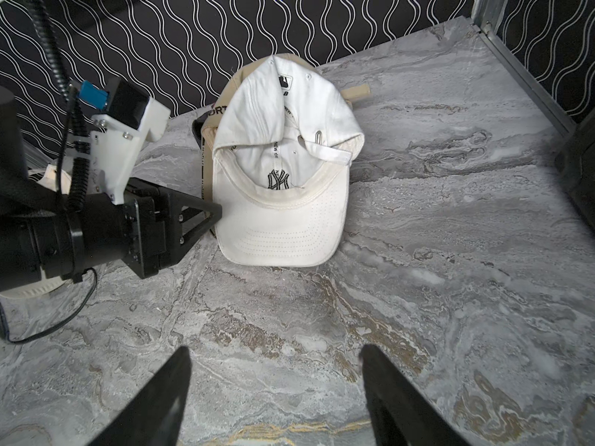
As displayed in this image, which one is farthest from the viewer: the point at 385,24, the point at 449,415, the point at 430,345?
the point at 385,24

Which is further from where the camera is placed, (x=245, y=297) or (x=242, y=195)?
(x=245, y=297)

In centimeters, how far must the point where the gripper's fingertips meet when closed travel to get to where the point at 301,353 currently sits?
23.2

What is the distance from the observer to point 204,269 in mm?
396

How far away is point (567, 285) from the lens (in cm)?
27.7

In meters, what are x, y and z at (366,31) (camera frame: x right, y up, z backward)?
(0.149, 0.390, -0.549)

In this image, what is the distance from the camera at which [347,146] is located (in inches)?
12.98

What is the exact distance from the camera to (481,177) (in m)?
0.354

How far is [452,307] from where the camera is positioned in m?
0.292

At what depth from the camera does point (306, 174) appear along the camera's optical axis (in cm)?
35.1

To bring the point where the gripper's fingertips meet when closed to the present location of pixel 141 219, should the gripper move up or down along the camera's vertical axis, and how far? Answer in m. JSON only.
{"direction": "up", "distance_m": 0.051}

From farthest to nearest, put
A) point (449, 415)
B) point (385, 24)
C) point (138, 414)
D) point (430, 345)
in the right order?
1. point (385, 24)
2. point (430, 345)
3. point (449, 415)
4. point (138, 414)

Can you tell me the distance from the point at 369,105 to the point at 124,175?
0.427m

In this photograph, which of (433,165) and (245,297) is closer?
(245,297)

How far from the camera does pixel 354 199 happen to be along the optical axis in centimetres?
38.8

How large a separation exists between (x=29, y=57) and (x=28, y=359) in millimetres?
617

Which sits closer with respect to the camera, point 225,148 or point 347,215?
point 225,148

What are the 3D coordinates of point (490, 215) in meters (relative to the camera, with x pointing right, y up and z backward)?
(0.236, 0.009, -0.328)

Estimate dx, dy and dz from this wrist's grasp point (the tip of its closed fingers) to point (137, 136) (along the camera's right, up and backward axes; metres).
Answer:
(-0.129, 0.117, -0.104)

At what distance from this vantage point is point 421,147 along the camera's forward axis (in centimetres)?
40.2

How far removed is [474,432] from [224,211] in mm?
326

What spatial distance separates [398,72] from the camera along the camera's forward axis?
1.638 feet

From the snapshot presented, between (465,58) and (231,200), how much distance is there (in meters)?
0.487

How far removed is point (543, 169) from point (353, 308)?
291 mm

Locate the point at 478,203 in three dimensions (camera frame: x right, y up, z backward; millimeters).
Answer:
(230, 24, -338)

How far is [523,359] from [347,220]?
8.79 inches

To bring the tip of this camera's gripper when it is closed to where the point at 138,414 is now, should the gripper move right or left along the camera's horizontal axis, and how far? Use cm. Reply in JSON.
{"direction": "left", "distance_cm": 3.4}
